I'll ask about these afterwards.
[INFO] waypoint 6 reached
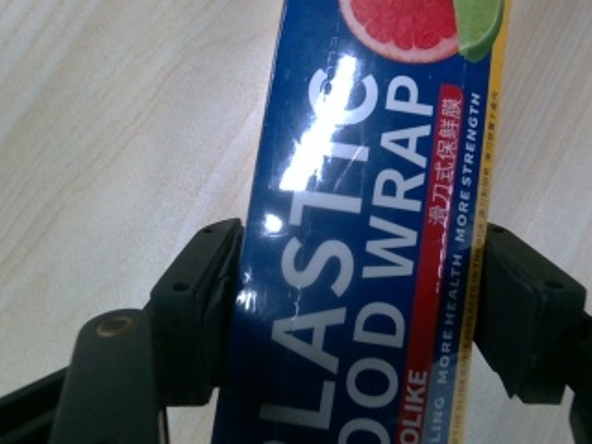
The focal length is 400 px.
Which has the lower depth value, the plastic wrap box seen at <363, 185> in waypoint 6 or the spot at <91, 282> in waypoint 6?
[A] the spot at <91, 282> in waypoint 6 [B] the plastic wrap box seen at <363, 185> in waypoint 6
B
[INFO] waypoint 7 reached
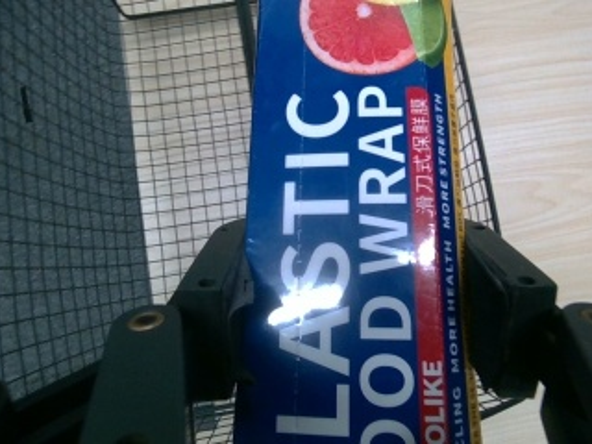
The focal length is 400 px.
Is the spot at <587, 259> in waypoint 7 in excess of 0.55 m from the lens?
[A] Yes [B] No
B
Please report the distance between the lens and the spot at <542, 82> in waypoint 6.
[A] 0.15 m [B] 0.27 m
A
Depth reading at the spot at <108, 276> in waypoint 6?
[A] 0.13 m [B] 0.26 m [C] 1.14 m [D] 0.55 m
A
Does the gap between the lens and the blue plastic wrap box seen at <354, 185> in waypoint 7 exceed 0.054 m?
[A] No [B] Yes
B
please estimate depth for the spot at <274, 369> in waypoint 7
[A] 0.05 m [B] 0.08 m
B
